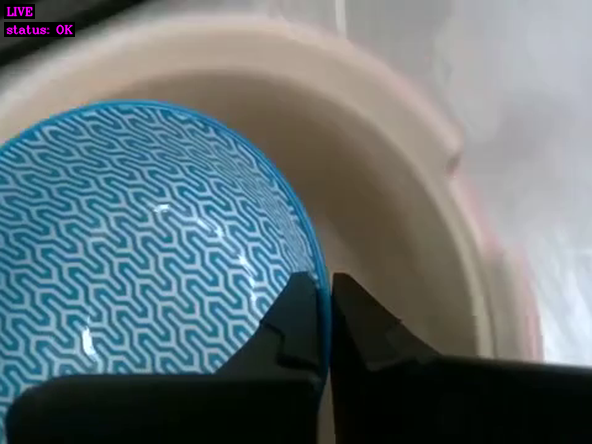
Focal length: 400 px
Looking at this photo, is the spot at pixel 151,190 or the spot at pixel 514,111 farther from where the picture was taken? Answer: The spot at pixel 514,111
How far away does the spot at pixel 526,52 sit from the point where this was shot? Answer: 195 millimetres
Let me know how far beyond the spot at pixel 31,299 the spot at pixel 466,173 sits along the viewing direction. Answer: 56 millimetres
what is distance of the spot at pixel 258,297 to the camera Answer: 127 millimetres
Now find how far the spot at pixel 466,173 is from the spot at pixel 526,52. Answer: 70 millimetres
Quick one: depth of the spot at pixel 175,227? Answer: 129 millimetres
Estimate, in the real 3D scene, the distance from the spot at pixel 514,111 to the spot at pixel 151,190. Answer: 161 millimetres
